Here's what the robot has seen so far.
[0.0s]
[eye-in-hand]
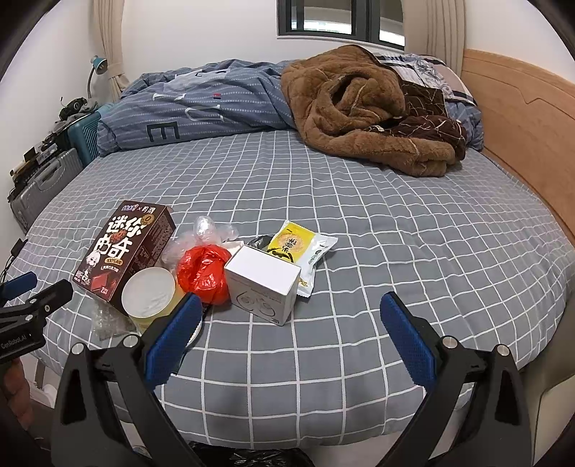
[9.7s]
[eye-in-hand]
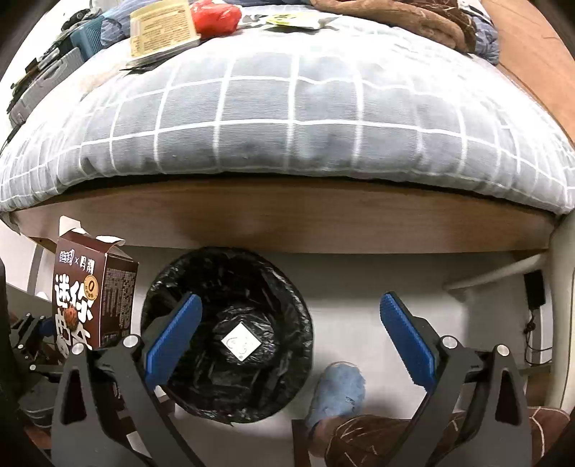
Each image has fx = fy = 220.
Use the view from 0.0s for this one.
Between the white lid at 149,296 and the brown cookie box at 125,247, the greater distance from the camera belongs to the brown cookie box.
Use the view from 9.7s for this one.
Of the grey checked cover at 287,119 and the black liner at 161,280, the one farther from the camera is the black liner.
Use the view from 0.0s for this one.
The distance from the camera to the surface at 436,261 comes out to 12.2 inches.
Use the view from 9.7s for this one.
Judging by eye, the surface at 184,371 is 12.1 inches from the camera.
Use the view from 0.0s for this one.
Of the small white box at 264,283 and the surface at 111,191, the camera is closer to the small white box at 264,283.
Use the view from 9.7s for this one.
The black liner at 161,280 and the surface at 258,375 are 9.9 inches apart.
